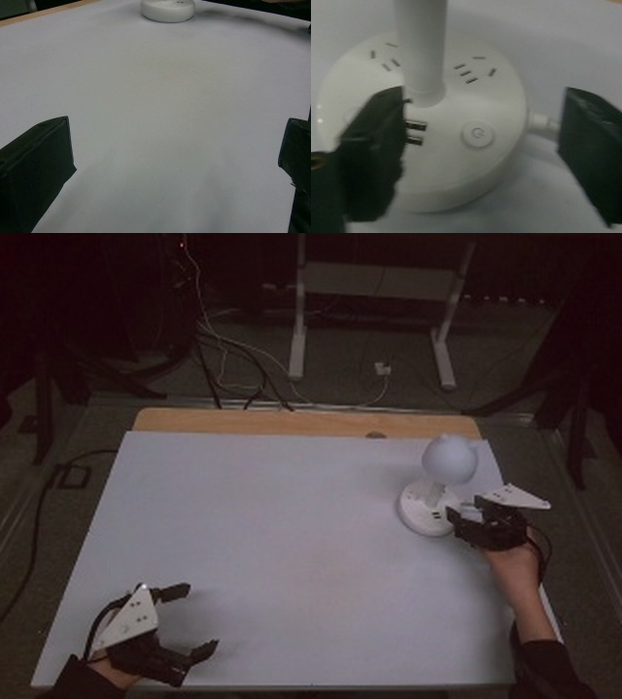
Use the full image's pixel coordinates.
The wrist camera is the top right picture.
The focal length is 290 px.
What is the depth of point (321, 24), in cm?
23.8
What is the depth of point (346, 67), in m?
0.171
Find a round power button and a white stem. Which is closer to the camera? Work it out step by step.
Round power button: pixel (477, 134), depth ≈ 14.7 cm
White stem: pixel (417, 13), depth ≈ 11.5 cm
Compare the depths: 11.5 < 14.7
Answer: white stem
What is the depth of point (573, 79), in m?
0.217
